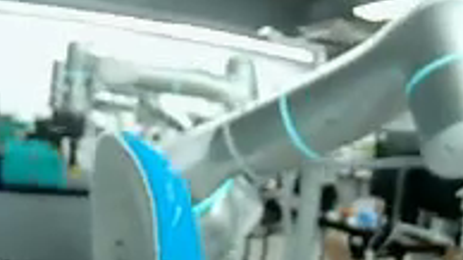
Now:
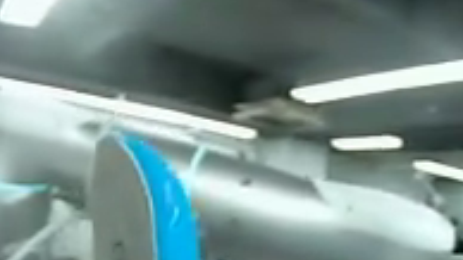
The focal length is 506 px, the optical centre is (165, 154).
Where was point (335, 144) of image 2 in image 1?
hidden
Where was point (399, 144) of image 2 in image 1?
hidden
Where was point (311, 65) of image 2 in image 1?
out of view
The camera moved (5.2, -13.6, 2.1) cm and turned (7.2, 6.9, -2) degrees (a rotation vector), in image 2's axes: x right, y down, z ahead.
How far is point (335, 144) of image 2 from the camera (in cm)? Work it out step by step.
In image 1: hidden, so can't triangulate
Estimated depth ≈ 528.5 cm
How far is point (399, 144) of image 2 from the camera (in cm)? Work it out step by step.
In image 1: hidden, so can't triangulate
Estimated depth ≈ 514.2 cm
